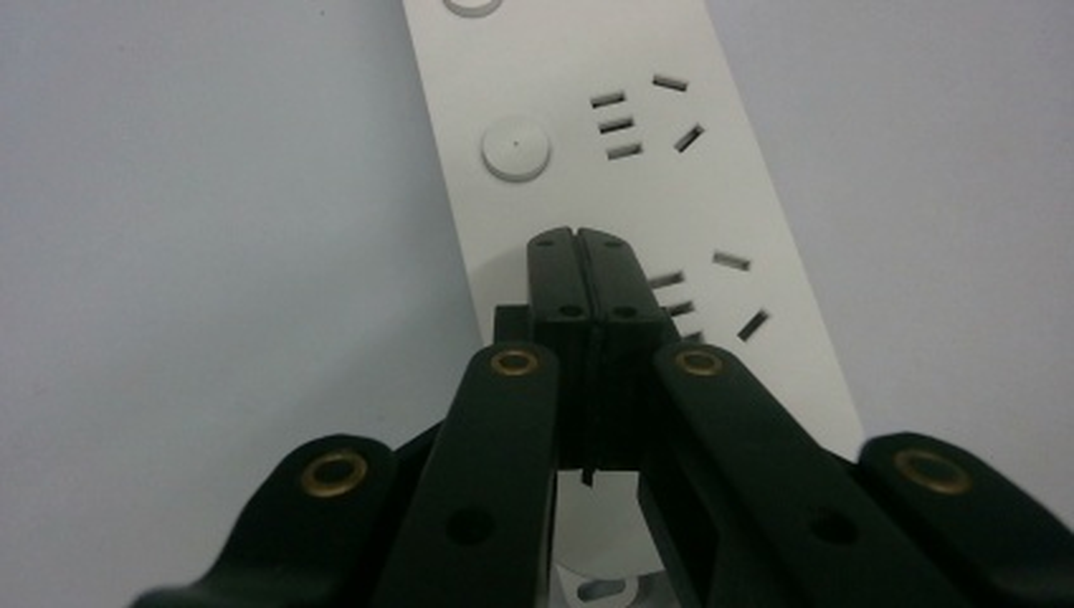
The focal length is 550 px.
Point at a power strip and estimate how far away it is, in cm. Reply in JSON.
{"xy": [593, 133], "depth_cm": 12.3}
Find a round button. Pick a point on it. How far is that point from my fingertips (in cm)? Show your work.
Where the fingertips would meet: at (586, 314), depth ≈ 11.2 cm
Round button: at (515, 145), depth ≈ 12.1 cm
Ahead = object depth − fingertip depth = 12.1 − 11.2 = 0.9 cm
Right of the fingertips ≈ -1.5 cm
Down from the fingertips ≈ -3.7 cm
Straight-line distance = √(ahead² + right² + down²) = √(0.9² + (-1.5)² + (-3.7)²) = 4.1 cm
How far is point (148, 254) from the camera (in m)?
0.151
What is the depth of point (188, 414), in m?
0.140
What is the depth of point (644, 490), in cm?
8.3
